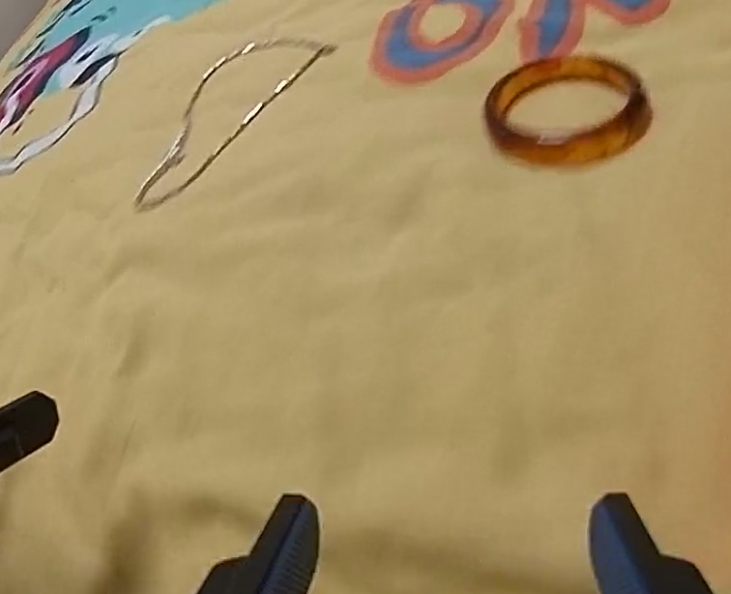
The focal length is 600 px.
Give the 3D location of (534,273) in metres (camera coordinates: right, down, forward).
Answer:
(0.060, -0.009, 0.206)

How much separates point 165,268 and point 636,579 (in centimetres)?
25.8

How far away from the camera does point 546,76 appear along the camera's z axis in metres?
0.27

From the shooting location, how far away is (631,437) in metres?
0.16

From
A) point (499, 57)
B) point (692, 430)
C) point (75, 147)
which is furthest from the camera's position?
point (75, 147)

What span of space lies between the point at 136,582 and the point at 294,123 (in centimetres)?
23.6

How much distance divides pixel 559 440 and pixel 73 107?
1.724 ft

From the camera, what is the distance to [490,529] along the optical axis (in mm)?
161

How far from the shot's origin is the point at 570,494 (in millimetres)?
158

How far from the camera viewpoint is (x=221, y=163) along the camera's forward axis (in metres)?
0.32

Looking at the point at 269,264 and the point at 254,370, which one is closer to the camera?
the point at 254,370

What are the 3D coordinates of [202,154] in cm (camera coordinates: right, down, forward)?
(-9.7, -8.4, 33.3)

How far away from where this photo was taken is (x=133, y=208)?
0.33 metres

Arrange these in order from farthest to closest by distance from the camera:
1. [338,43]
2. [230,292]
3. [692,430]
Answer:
1. [338,43]
2. [230,292]
3. [692,430]

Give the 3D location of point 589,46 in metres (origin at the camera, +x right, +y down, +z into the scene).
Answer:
(0.109, -0.131, 0.269)

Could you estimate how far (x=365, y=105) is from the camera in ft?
0.98

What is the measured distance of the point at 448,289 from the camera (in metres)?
0.21

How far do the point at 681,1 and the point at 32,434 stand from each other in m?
0.36

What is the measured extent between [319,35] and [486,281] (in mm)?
244

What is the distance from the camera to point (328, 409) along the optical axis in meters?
0.20

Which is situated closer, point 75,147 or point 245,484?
point 245,484

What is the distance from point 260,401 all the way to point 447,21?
0.24m

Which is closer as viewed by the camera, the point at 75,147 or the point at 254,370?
the point at 254,370
